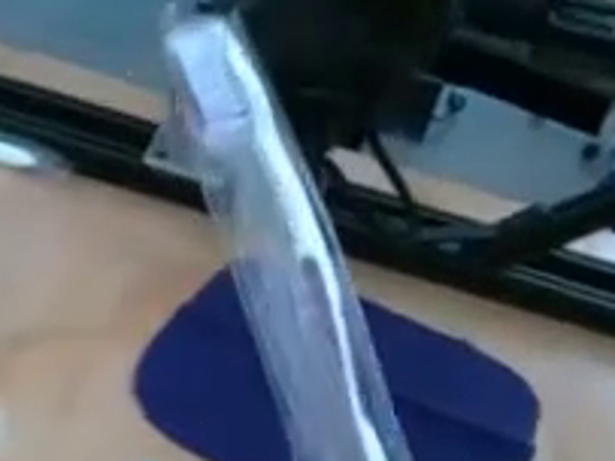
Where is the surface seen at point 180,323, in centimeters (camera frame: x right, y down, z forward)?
(-6.6, 4.8, 50.1)

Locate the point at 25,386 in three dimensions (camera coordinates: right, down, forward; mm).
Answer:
(-125, 69, 423)

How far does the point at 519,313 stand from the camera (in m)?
0.63

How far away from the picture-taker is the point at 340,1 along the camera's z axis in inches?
10.35

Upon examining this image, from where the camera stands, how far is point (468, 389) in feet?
1.73

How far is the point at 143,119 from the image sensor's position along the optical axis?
0.67 m

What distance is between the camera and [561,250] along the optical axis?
690 mm

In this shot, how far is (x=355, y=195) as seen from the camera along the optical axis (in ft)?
2.19

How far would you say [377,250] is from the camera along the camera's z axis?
63.0cm

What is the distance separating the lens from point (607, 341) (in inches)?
25.01

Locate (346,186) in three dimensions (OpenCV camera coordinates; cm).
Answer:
(2.5, -2.8, 67.4)

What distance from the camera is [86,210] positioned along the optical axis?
0.58 metres

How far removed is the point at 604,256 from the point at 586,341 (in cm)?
13.7
